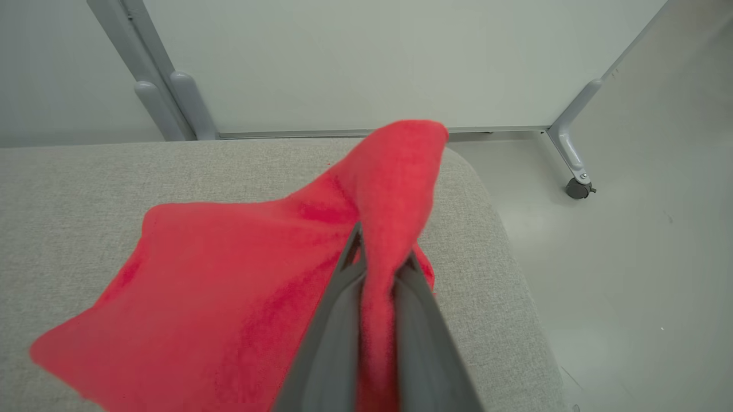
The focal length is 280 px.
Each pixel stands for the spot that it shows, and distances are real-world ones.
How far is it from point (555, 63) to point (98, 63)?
0.89 metres

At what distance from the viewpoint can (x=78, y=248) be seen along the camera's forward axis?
20.7 centimetres

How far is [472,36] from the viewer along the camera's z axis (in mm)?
529

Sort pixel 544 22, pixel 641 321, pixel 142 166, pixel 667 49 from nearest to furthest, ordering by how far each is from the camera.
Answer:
pixel 142 166
pixel 544 22
pixel 641 321
pixel 667 49

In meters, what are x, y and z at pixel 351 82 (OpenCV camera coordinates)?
(-0.029, -0.247, 0.576)

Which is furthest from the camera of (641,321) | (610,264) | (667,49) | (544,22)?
(667,49)

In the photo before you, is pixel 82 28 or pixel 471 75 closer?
pixel 82 28

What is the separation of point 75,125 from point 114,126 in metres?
0.07

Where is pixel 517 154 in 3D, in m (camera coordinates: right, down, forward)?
(0.449, -0.144, 0.830)

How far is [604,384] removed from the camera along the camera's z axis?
54.0 cm

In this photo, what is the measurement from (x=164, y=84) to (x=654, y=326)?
3.788 feet

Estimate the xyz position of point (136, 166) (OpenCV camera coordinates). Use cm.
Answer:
(-21.6, -3.5, 26.0)

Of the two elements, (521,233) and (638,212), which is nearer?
(521,233)

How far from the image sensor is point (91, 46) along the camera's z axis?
0.42m

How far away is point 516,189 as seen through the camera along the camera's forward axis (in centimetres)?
75.8

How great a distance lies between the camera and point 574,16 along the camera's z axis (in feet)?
1.72

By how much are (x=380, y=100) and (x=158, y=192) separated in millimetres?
493

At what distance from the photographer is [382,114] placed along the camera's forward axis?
66.8 centimetres

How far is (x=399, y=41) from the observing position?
51.5 cm

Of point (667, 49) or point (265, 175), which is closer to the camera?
point (265, 175)

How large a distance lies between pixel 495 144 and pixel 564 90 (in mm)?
212

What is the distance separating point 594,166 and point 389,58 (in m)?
0.74

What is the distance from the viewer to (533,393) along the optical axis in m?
0.21
